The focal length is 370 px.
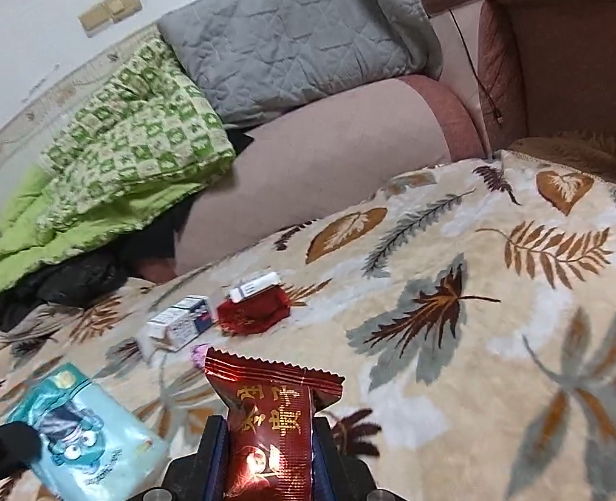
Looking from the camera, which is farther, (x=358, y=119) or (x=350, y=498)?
(x=358, y=119)

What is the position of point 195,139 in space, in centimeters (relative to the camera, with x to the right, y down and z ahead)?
(-19.8, -21.1, 64.7)

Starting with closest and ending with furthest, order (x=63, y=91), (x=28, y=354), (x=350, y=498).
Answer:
(x=350, y=498), (x=28, y=354), (x=63, y=91)

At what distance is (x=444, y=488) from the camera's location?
6.68 inches

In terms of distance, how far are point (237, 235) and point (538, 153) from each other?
0.612m

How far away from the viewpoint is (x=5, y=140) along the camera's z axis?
0.812 m

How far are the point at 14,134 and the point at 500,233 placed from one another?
3.911 ft

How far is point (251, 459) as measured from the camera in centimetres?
9.0

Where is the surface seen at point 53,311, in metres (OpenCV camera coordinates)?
(-0.511, 0.101, 0.622)

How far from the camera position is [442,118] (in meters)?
0.713

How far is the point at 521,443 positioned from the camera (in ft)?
0.576

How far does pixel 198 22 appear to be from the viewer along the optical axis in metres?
0.710

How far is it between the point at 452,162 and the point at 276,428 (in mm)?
735

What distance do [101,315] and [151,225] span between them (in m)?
0.201

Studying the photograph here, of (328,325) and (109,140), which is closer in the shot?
(328,325)

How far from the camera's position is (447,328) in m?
0.298

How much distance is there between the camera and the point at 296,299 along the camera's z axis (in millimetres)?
433

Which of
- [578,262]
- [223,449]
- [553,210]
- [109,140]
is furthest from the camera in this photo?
[109,140]

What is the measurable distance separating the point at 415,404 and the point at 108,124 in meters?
0.883

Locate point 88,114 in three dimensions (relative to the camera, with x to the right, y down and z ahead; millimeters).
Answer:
(-513, -364, 764)

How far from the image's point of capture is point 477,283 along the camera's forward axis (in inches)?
13.17

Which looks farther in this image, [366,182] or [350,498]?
[366,182]

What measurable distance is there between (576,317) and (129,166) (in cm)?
72.2
